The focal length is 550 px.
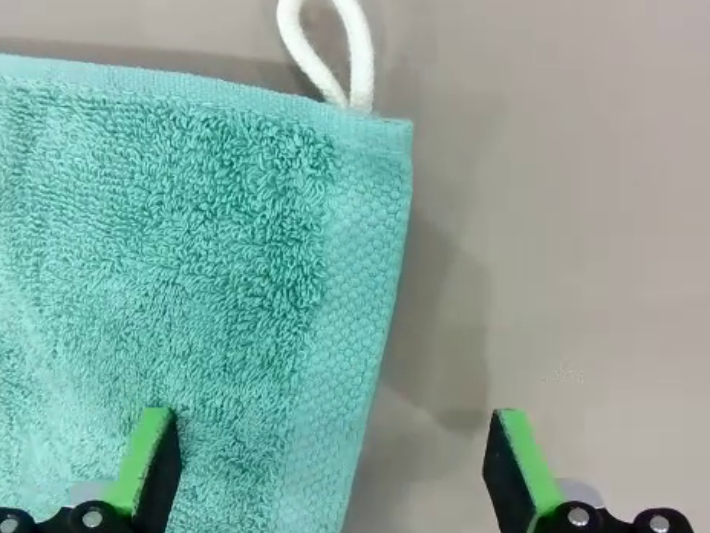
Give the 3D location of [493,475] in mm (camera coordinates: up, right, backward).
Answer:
(-49, 32, -120)

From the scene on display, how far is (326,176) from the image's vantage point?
108 millimetres

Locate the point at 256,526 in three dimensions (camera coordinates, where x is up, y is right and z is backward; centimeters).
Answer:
(-6.6, -2.5, -12.9)

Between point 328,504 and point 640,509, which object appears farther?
point 640,509

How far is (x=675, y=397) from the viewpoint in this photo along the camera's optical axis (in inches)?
6.23

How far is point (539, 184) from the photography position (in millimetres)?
132

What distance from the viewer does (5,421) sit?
0.13m

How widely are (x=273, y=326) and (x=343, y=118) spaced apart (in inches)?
1.80

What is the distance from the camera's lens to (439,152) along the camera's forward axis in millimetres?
129

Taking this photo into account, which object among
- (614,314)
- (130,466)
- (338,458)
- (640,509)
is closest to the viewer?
(130,466)

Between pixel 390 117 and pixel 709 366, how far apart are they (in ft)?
0.43

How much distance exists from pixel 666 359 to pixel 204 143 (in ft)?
0.48

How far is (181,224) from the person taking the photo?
4.39 inches

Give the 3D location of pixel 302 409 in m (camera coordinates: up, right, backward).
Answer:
(-0.032, -0.012, -0.120)

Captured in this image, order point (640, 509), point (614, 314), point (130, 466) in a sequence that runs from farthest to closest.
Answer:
point (640, 509) > point (614, 314) > point (130, 466)

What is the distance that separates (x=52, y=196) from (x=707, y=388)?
0.20m

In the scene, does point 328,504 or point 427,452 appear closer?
point 328,504

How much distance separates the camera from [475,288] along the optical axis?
14.1 cm

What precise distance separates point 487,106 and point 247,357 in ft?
0.26

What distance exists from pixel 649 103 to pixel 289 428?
12.0cm

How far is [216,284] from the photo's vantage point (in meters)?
0.12

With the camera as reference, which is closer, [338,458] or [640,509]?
[338,458]

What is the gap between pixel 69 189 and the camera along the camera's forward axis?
0.361ft
